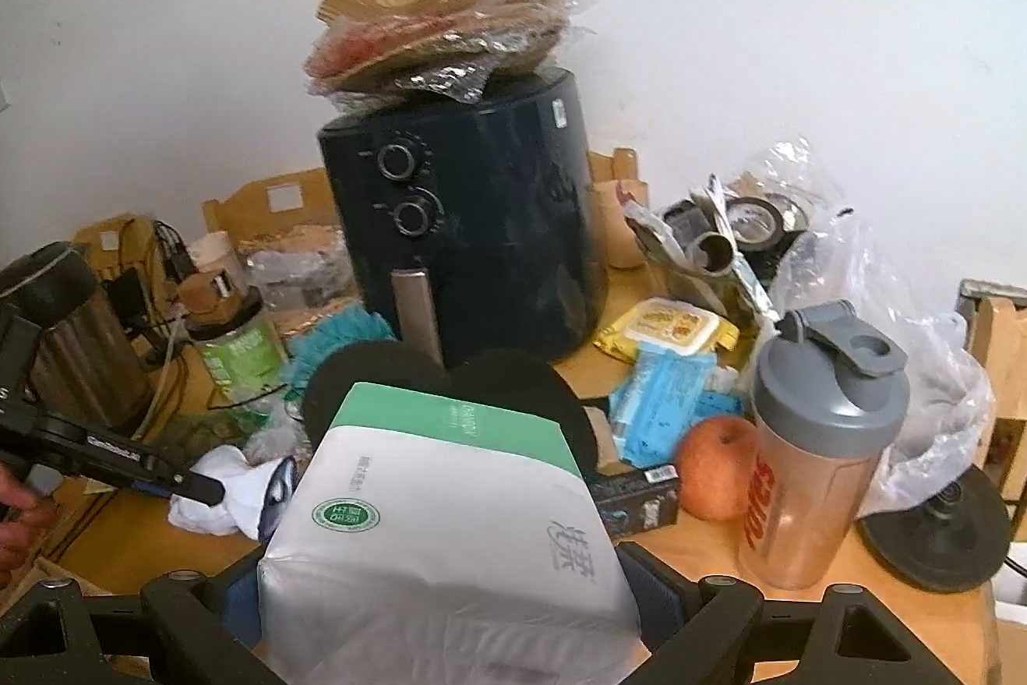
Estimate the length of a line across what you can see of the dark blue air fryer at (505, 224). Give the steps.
Physical size ≈ 23.2 cm
Opposite edges: (353, 262), (588, 204)
Size in the image = sqrt((588 - 353)^2 + (262 - 204)^2) = 242 px
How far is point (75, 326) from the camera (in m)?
0.573
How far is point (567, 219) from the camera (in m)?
0.506
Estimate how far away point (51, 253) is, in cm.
55.1
